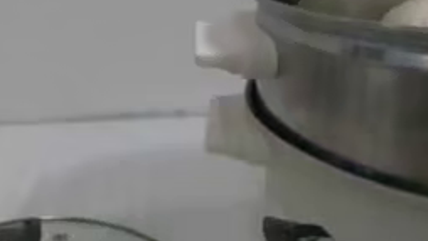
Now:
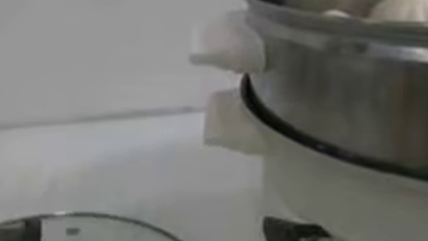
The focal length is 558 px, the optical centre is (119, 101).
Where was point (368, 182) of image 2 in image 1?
[386, 201]
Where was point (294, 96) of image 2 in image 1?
[307, 105]
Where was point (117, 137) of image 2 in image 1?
[107, 139]
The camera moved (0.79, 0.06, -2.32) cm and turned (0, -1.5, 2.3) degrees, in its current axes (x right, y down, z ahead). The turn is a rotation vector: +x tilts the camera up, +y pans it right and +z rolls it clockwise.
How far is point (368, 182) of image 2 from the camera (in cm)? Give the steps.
In image 1: (386, 201)
Lens distortion: small
With the camera's turn undone = (386, 201) rotated by (0, 1.5, -2.3) degrees = (408, 191)
Parallax in x = 408 - 368 = 40 px
Pixels from centre = 408 - 119 = 289 px
Depth = (focal length * move right - pixels from centre * move ahead) / parallax = (558 * 0.79 - 289 * (-2.32)) / 40 = (440.82 - (-670.48)) / 40 = 1111.3 / 40 = 27.8 cm
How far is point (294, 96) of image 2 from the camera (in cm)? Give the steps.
In image 1: (307, 105)
Lens distortion: small
With the camera's turn undone = (307, 105) rotated by (0, 1.5, -2.3) degrees = (323, 97)
Parallax in x = 323 - 294 = 29 px
Pixels from centre = 323 - 119 = 204 px
Depth = (focal length * move right - pixels from centre * move ahead) / parallax = (558 * 0.79 - 204 * (-2.32)) / 29 = (440.82 - (-473.28)) / 29 = 914.1 / 29 = 31.5 cm
